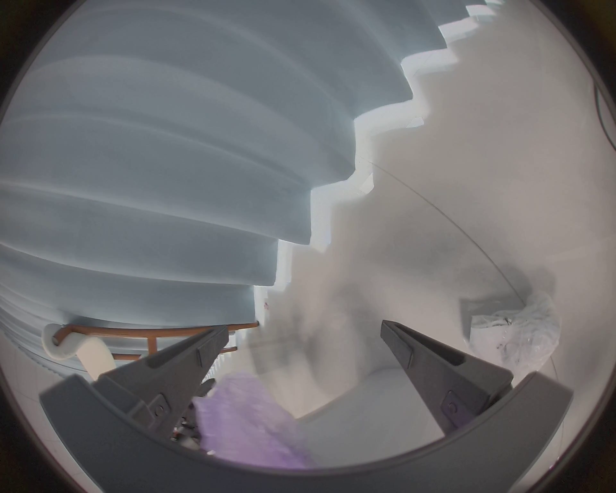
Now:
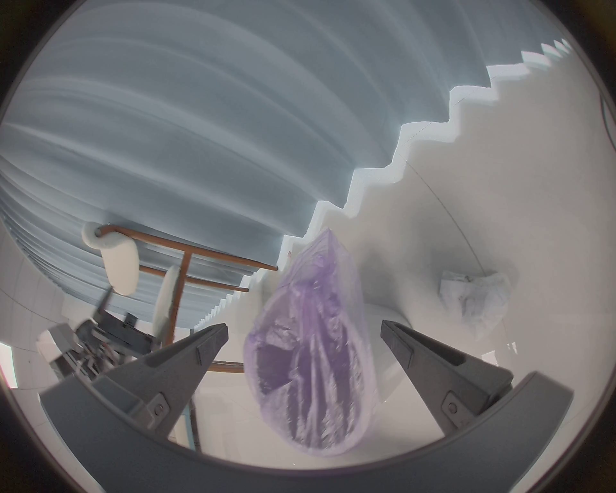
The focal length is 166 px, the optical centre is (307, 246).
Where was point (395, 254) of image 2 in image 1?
[394, 292]
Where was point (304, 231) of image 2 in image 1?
[272, 279]
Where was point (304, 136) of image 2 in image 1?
[231, 168]
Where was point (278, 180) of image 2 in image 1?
[223, 229]
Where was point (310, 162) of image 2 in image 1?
[248, 200]
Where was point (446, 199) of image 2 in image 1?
[443, 201]
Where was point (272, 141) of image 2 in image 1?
[186, 189]
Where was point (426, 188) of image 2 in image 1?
[411, 192]
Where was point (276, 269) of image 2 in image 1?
[257, 324]
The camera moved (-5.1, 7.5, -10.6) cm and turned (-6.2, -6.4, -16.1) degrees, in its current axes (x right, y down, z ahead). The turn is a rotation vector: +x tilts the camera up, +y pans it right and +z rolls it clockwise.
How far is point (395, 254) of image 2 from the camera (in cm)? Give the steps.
Match in image 1: (394, 292)
Lens distortion: too large to triangulate
Estimated depth: about 35.5 cm
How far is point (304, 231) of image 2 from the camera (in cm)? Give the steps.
Match in image 1: (272, 279)
Lens distortion: small
Without the rotation = (272, 279) rotated by (6.2, 6.4, 16.1) degrees = (286, 252)
Parallax in y = 252 - 231 = 21 px
Pixels from centre = 252 - 246 = 6 px
Depth = (focal length * move down - pixels from centre * move ahead) / parallax = (166 * 7.5 - 6 * (-10.6)) / 21 = (1245 - (-63.6)) / 21 = 1308.6 / 21 = 62.3 cm
